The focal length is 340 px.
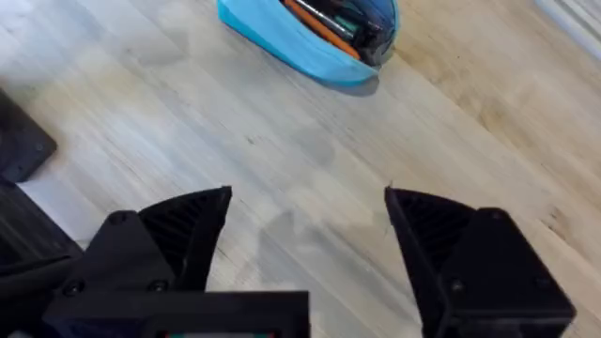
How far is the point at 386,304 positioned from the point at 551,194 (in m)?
0.246

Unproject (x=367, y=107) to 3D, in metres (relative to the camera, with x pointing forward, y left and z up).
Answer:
(0.441, -0.080, 0.072)

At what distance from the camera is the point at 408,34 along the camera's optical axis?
45.1cm

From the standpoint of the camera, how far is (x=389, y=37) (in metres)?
0.400

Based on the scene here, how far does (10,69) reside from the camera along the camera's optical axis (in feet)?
1.487

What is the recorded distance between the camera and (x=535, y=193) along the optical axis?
1.397 feet

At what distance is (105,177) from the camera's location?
436 millimetres

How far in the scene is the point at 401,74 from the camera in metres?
0.445

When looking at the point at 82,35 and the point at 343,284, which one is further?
the point at 82,35

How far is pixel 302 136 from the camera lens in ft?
1.436

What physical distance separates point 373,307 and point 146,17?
0.473 meters

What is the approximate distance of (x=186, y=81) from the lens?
17.63 inches

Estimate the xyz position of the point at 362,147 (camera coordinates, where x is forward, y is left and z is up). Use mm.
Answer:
(435, -73, 20)

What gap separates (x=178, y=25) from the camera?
0.456 m

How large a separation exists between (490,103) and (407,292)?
0.260 meters

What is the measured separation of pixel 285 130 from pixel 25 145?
12.81 inches

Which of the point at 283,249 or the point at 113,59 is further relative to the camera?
the point at 113,59

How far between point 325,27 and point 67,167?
14.56 inches

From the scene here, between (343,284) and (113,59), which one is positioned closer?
(343,284)

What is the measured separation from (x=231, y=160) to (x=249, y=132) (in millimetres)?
41

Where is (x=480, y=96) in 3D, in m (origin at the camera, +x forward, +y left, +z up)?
(0.441, -0.225, 0.087)
